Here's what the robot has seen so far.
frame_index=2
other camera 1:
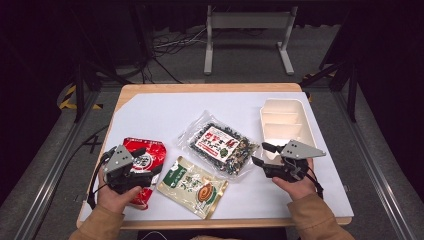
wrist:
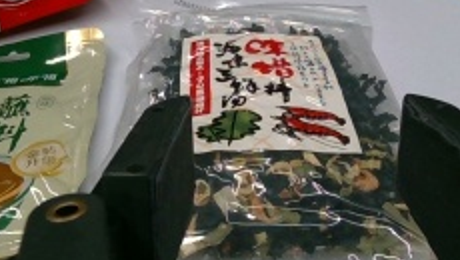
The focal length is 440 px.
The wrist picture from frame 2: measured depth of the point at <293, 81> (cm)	26.9
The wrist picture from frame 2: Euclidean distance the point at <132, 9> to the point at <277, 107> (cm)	19.4
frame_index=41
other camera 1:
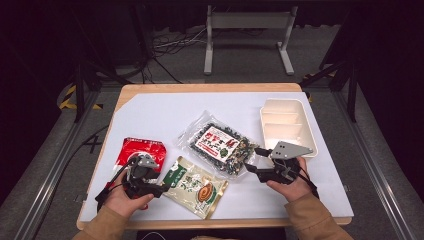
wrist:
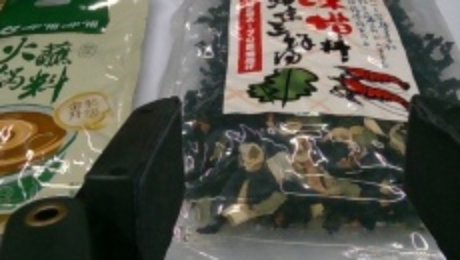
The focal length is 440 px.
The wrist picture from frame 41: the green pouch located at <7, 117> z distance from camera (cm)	22.6
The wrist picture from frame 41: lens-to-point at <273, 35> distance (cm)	24.7
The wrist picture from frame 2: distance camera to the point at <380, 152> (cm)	23.2
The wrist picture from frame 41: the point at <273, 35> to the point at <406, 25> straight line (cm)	8.6
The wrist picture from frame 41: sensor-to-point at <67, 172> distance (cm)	20.8
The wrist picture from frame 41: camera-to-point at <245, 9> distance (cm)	26.6
